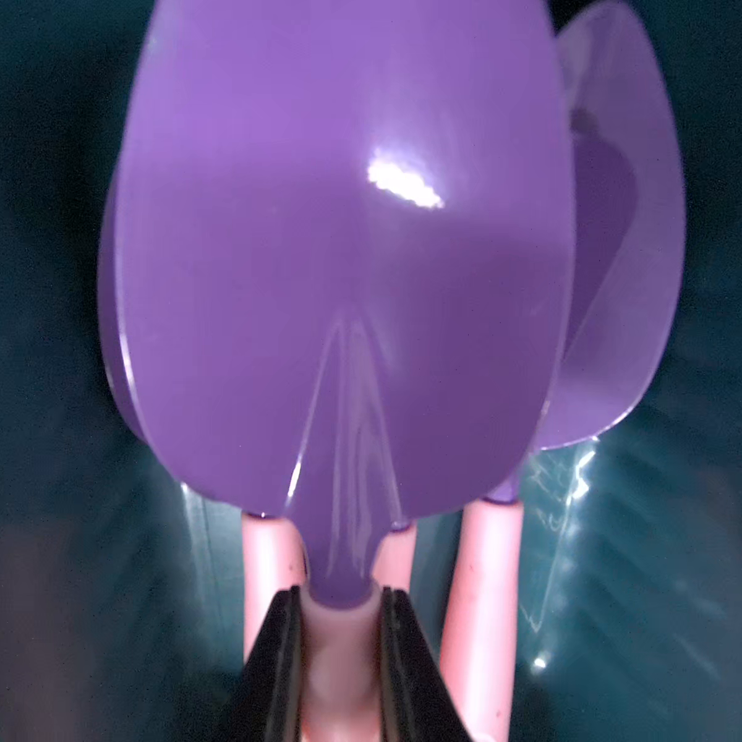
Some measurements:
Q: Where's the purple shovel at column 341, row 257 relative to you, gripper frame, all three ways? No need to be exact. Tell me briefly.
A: Travel 0 cm left, 7 cm up and 0 cm forward.
